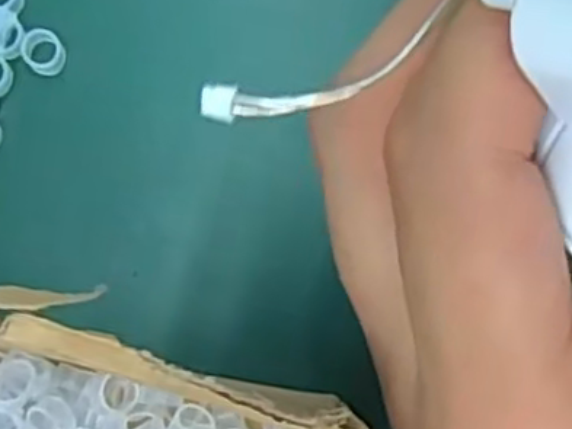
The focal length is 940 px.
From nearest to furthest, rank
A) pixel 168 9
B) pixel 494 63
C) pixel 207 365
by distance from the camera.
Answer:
pixel 494 63
pixel 207 365
pixel 168 9

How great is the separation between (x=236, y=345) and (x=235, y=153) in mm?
43

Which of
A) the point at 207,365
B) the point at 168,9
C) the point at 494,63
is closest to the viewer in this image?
the point at 494,63

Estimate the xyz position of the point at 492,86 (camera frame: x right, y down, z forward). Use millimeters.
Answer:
(25, -15, 112)

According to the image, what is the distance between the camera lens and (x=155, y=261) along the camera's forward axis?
0.20 metres

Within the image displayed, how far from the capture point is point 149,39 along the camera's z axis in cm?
21.2

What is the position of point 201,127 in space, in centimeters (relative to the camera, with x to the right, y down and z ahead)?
(-1.9, -1.9, 20.9)

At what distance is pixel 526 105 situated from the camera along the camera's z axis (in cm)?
11.2

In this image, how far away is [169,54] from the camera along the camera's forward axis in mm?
211

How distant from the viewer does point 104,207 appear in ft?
0.67

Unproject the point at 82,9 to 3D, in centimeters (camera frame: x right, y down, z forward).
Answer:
(-4.5, -4.6, 21.3)

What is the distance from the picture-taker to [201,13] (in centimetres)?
21.2

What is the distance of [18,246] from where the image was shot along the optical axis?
0.662 ft

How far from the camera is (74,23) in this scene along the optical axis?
0.21 m

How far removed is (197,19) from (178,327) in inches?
2.73

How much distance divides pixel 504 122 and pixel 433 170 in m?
0.01

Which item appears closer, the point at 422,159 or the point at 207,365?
the point at 422,159

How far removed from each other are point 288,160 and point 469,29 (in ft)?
0.32

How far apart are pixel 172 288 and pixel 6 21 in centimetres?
7.0

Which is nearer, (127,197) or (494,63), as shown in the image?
(494,63)

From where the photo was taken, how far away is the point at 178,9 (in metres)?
0.21

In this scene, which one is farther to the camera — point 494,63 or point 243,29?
point 243,29

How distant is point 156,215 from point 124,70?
0.111 feet
